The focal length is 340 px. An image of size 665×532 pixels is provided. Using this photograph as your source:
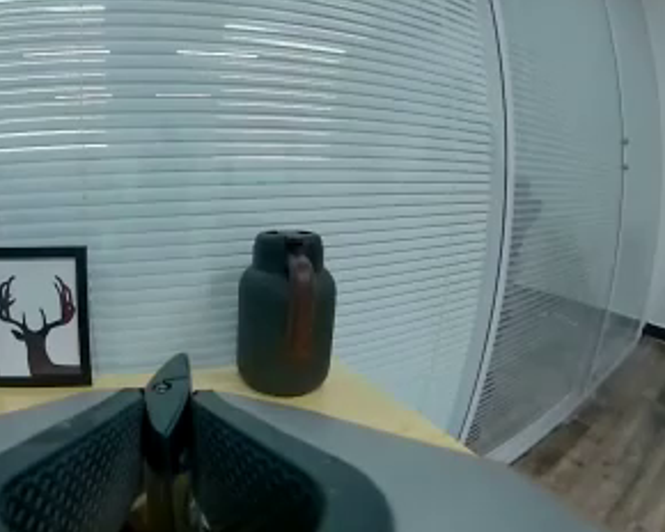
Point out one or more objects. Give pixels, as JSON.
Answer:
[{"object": "remote control", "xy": [166, 478]}]

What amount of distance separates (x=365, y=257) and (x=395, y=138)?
0.764 ft

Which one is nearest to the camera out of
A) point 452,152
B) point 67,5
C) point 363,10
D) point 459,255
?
point 67,5

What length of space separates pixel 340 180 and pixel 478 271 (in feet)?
1.557

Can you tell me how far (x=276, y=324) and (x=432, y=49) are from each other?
647mm

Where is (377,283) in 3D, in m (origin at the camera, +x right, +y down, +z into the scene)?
(0.088, 0.034, 0.725)

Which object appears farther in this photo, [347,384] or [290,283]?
[347,384]

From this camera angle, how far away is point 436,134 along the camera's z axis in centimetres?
73.7

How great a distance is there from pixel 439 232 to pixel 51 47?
0.807 m

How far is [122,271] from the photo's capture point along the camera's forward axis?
1.463 ft

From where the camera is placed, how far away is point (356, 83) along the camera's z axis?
23.85 inches

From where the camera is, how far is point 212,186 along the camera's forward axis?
0.497 metres

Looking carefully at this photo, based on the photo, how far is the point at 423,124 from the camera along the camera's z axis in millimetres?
711

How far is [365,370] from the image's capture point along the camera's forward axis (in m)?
0.773

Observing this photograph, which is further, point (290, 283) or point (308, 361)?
point (308, 361)

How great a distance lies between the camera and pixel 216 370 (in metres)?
0.525

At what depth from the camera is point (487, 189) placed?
2.836 ft

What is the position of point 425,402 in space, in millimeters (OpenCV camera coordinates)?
(250, 343, 933)
